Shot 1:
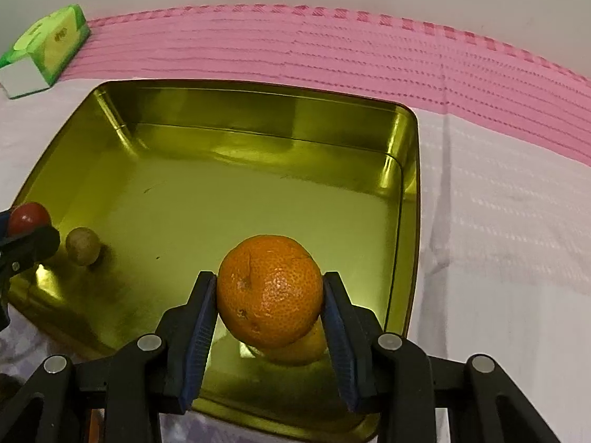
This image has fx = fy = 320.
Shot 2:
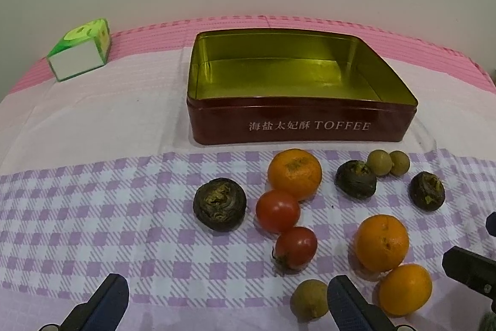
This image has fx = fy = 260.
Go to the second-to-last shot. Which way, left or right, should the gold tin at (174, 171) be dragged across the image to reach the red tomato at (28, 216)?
left
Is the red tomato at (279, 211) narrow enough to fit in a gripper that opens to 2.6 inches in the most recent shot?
yes
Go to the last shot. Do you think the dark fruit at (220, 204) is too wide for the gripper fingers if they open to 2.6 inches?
no
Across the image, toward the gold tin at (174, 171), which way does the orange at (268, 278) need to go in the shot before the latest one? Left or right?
left
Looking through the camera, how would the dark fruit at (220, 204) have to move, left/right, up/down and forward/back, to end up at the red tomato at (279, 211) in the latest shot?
right 1.6 inches, down 0.2 inches, back 0.3 inches
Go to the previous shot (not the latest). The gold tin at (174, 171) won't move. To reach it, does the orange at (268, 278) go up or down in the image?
up
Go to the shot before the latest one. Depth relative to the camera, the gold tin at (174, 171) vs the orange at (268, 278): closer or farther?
farther
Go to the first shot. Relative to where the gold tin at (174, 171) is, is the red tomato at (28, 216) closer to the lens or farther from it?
closer
